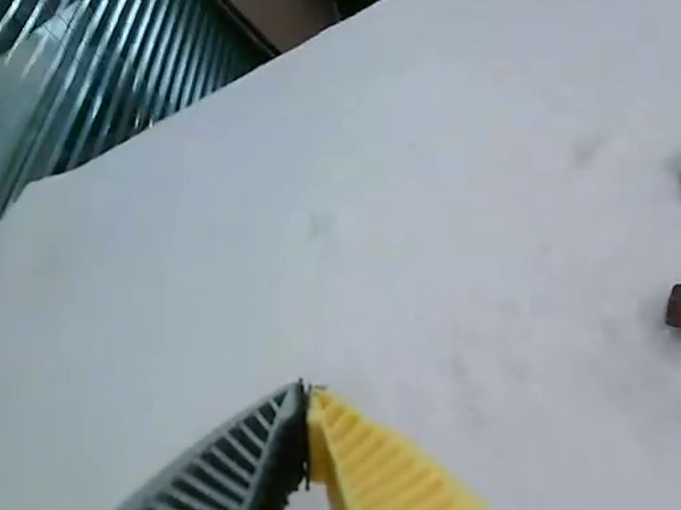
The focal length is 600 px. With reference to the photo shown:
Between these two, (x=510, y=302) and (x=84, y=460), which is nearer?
(x=510, y=302)

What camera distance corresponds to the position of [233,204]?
391mm

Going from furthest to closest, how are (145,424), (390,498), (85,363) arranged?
1. (85,363)
2. (145,424)
3. (390,498)

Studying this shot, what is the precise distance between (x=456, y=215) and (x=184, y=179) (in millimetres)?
230

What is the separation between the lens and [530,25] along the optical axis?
344mm

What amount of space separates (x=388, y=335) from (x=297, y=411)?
0.16 metres

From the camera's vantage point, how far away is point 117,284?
0.41m

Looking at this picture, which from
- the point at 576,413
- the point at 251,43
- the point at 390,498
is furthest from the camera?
the point at 251,43

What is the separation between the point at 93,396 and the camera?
1.150ft

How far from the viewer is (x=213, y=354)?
321mm

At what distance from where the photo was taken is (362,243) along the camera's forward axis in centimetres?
31.2

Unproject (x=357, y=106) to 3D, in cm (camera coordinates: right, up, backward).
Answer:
(1.1, 9.4, -38.4)

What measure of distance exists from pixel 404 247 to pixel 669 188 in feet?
0.38

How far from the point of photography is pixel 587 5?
329 mm

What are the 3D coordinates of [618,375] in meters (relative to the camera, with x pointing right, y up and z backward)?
(0.098, -0.043, -0.210)

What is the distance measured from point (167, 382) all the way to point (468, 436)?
17.5cm

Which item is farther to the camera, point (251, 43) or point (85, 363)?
point (251, 43)

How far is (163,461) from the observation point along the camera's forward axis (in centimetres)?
29.4

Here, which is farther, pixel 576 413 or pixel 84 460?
pixel 84 460

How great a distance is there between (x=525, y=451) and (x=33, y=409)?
0.998 feet

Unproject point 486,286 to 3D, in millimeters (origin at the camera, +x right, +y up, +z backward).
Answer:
(63, -14, -258)

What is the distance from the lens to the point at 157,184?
456mm

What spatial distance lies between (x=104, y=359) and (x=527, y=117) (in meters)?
0.28
